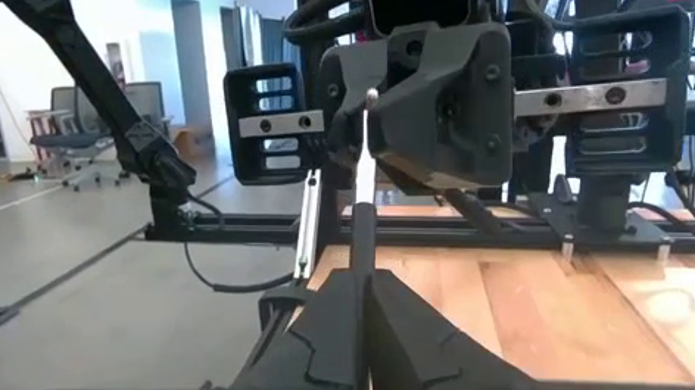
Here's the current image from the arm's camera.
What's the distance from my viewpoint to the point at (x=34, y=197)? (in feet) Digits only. 13.8
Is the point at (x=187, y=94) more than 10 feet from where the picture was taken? Yep.
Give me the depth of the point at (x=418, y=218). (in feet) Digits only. 2.3
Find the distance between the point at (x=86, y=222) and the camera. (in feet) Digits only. 11.3
